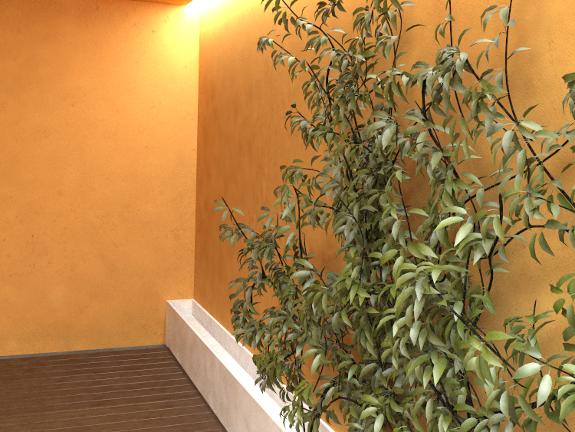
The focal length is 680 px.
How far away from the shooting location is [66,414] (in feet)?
14.6

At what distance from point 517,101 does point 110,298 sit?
446 cm

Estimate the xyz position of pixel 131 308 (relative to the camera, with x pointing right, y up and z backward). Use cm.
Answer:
(-137, -82, -595)

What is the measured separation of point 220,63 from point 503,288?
3571 mm

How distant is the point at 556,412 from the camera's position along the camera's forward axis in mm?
1794

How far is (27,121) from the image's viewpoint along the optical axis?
5.45 meters

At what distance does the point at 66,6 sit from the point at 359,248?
416 cm

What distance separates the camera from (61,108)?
218 inches

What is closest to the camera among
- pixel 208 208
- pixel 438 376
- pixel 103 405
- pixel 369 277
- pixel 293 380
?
pixel 438 376

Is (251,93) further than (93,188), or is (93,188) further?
(93,188)

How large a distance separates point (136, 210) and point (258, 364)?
120 inches

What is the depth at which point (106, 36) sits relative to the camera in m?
5.61

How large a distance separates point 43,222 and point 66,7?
179 cm

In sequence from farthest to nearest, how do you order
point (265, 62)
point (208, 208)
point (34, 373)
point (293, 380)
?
1. point (208, 208)
2. point (34, 373)
3. point (265, 62)
4. point (293, 380)

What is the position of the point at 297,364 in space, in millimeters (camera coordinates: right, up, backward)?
(47, -695, -3235)

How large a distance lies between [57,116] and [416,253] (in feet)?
14.2

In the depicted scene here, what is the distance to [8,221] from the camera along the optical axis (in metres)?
5.49

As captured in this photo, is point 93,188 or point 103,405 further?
point 93,188

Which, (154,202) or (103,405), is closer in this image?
(103,405)

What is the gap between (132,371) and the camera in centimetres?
532

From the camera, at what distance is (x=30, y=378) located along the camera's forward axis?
16.6 feet

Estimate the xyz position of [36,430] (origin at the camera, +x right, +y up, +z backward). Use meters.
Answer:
(-1.56, -1.33, -4.19)

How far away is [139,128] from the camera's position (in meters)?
5.80
